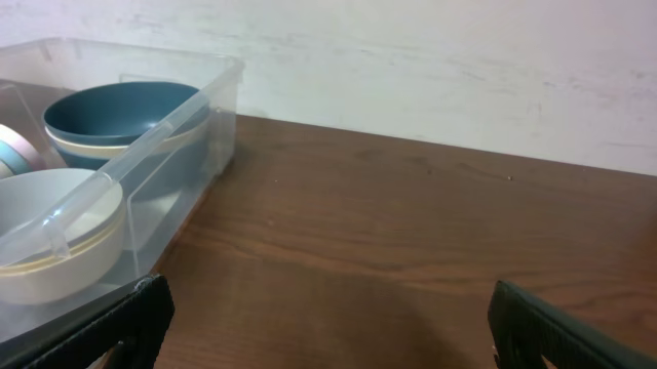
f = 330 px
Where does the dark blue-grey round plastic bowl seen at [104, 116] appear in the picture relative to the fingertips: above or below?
above
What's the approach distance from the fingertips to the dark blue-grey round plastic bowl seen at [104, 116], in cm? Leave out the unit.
32.6
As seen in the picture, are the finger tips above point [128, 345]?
yes
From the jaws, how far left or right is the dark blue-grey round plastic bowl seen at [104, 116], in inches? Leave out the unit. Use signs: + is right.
-10.7
